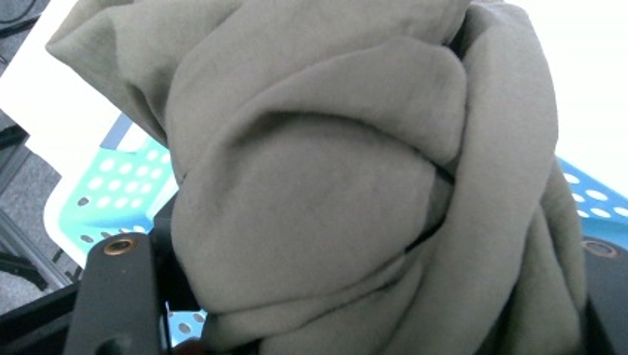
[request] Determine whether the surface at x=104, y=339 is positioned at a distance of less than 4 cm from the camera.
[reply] No
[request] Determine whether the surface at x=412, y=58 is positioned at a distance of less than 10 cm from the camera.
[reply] Yes
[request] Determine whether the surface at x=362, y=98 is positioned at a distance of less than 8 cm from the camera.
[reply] Yes
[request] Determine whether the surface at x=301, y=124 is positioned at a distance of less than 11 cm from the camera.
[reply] Yes
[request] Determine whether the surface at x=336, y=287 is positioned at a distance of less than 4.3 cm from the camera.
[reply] No
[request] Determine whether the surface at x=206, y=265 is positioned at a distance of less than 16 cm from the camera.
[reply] Yes
